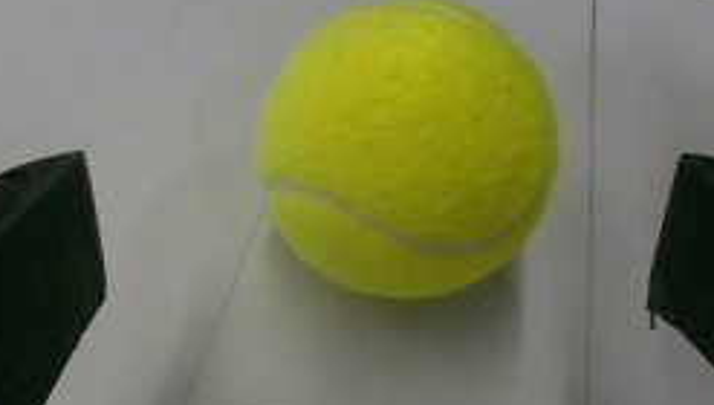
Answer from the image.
**Question:** Say how far the surface at (518, 102) is from the surface at (192, 221). In cm, please.
**Answer:** 8.8 centimeters

**Question:** What's the length of the vector from the surface at (293, 273) to the surface at (226, 221), in cm?
**Answer:** 2.3 centimeters

**Question:** From where this photo was taken, how far away is the surface at (293, 273), in cm?
**Answer:** 16.0 centimeters

**Question:** Determine whether the surface at (192, 221) is positioned at a distance of less than 40 centimeters from the camera.
**Answer:** yep

**Question:** Which sits further from the lens, the surface at (518, 102) or the surface at (226, 221)?
**Answer:** the surface at (226, 221)

**Question:** Which is the far one, the surface at (105, 128) or the surface at (507, 397)?
**Answer:** the surface at (105, 128)

**Question:** depth of the surface at (417, 177)
In cm, please.
**Answer:** 11.5 centimeters

